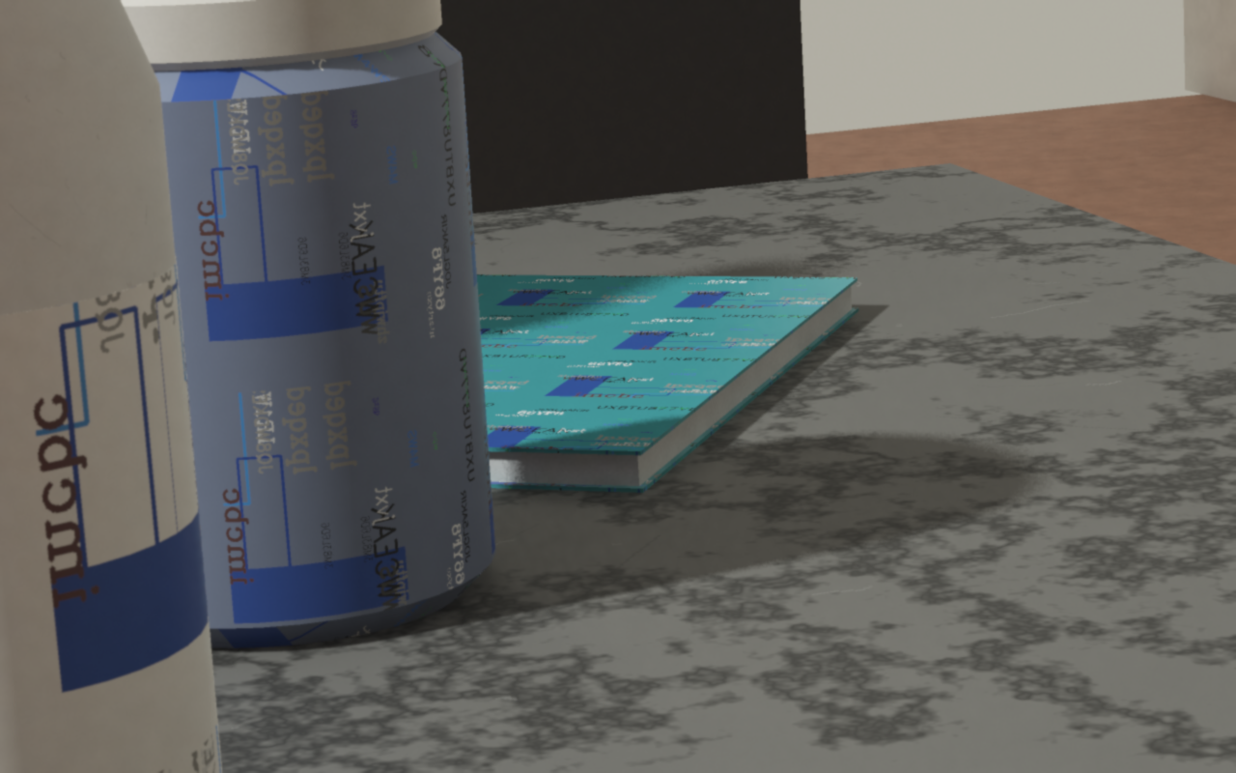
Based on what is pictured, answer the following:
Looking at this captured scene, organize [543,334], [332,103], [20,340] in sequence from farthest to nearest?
[543,334]
[332,103]
[20,340]

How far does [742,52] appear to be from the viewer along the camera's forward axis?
1.345m

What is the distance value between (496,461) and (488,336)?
0.406 ft

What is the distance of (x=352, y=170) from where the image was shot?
2.032 ft

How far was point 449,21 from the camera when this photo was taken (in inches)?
51.45

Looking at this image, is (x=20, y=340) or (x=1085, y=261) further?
(x=1085, y=261)

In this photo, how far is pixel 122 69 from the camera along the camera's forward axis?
1.324 feet

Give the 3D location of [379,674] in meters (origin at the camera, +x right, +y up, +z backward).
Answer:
(-0.046, -0.056, -0.618)

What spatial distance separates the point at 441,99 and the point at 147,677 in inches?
9.62

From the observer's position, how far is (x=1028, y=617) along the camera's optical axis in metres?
0.630

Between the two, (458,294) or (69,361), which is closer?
(69,361)

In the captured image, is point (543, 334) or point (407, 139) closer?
point (407, 139)

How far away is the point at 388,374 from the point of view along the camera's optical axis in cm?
63.1

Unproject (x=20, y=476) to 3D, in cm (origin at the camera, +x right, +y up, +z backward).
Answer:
(-7.4, -1.1, -39.7)

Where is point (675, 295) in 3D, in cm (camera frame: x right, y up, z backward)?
(1.6, 2.6, -91.3)

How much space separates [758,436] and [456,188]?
0.165 m

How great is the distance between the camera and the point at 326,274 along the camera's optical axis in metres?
0.620

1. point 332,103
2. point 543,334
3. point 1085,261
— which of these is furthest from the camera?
point 1085,261

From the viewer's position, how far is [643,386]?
803mm

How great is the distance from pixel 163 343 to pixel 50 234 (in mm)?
26

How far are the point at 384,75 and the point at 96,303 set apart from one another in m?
0.229

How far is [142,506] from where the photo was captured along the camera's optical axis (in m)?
0.409

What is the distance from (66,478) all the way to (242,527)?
0.229 m
